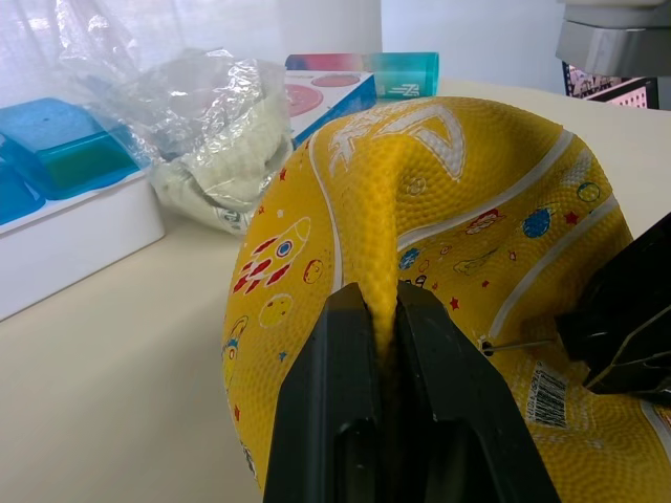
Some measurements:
1. Give me the range from the camera to the barcode label. [inches] Digits only.
6
2. width check, the barcode label vs 0.97 in: is it wider
no
